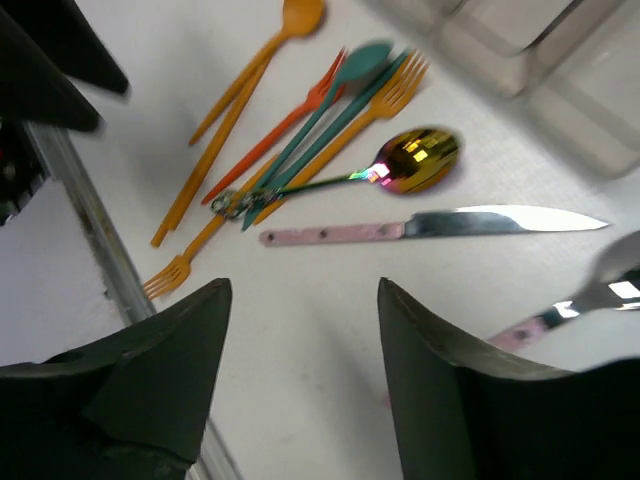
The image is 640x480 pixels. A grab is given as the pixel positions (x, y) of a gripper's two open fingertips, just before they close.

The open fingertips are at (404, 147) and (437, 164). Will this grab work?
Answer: No

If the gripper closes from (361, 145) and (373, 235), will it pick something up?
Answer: No

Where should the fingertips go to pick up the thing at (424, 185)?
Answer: [[409, 122], [413, 209]]

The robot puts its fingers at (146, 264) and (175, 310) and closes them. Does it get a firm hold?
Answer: Yes

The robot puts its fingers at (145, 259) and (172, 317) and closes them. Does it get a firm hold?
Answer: Yes

